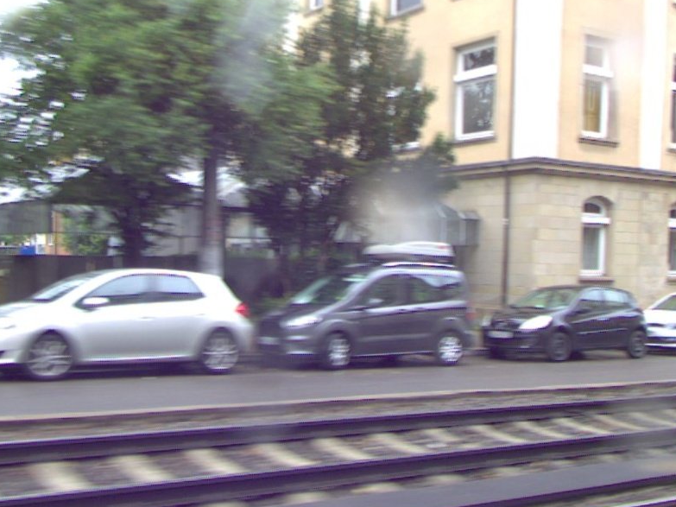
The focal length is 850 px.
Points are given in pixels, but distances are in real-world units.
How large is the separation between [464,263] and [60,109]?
1408 cm

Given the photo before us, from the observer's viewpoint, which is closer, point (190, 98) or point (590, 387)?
point (590, 387)

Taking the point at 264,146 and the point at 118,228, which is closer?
the point at 264,146

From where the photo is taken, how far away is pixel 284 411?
806 cm

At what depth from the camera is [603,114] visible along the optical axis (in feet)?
84.0

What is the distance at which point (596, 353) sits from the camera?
17620 mm

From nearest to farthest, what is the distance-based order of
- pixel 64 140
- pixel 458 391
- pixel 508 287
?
pixel 458 391 → pixel 64 140 → pixel 508 287

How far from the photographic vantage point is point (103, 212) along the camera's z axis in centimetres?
1766

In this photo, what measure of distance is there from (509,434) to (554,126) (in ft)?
56.1

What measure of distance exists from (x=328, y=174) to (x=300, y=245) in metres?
3.05

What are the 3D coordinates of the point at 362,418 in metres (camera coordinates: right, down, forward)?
(0.22, 1.52, 8.18)

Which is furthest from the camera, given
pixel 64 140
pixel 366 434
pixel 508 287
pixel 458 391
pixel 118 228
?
pixel 508 287

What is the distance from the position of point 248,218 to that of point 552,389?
1102 centimetres

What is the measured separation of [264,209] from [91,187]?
14.0 ft

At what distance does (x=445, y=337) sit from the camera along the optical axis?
15.2 meters

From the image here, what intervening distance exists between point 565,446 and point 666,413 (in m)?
3.39

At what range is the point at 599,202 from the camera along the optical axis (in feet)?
83.8

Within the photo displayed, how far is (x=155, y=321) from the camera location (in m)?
11.9

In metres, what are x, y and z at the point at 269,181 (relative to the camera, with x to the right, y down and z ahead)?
(-1.49, -1.46, 18.22)

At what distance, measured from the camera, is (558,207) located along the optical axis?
24.1 metres

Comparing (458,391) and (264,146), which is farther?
(264,146)

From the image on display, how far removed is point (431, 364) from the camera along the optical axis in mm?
14051

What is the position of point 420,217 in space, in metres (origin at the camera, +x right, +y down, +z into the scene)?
(2.22, -0.95, 23.80)
